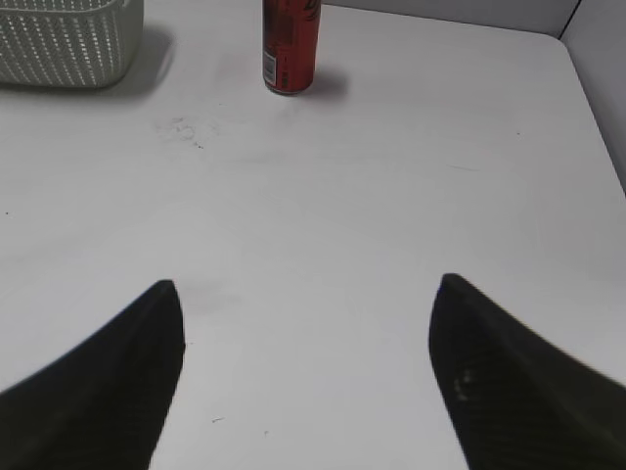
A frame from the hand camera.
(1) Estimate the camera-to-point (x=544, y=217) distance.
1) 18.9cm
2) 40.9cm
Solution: 2)
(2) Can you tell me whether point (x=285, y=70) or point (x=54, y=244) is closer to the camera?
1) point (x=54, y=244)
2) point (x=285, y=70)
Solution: 1)
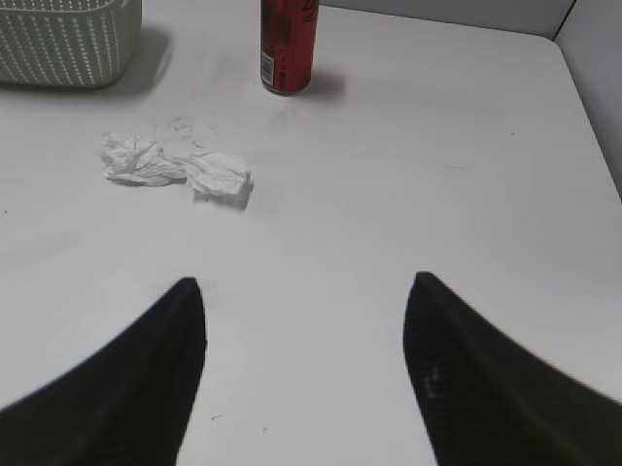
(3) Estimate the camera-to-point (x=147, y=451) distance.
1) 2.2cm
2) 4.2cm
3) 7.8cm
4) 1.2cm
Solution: 3)
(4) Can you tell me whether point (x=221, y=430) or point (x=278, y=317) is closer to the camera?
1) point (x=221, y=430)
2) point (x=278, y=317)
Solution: 1)
